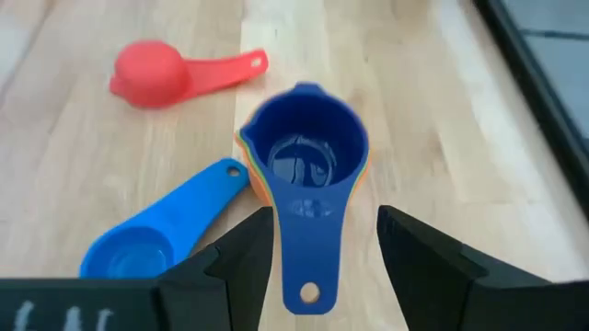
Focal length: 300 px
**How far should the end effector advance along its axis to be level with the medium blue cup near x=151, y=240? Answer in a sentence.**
The axial distance from the jaws to the medium blue cup near x=151, y=240 is 67 mm.

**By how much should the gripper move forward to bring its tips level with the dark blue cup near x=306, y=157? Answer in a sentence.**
In the pointing direction, the distance still to close between the jaws and the dark blue cup near x=306, y=157 is 121 mm.

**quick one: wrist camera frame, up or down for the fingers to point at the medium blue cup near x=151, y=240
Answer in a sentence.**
Judging by the wrist camera, the tool tip reaches alignment with the medium blue cup near x=151, y=240 by moving down.

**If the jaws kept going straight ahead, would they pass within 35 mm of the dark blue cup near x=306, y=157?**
yep

